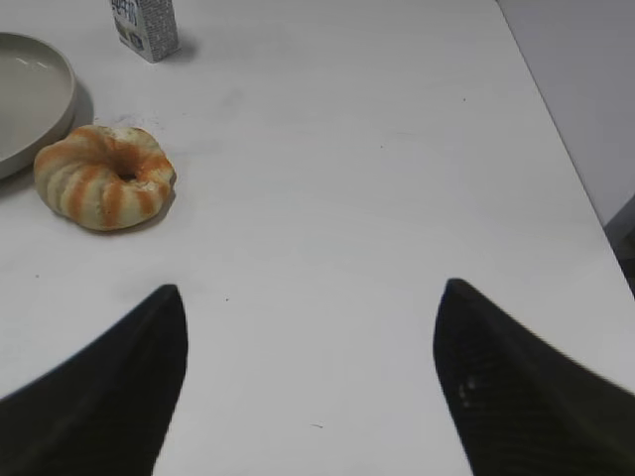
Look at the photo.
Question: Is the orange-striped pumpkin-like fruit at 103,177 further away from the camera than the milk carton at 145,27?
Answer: no

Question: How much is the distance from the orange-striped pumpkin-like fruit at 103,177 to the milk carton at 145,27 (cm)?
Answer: 21.0

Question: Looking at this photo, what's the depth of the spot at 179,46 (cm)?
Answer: 58.2

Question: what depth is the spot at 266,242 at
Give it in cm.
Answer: 41.7

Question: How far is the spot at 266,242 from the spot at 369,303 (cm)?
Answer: 10.4

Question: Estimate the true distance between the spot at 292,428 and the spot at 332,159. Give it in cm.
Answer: 25.1

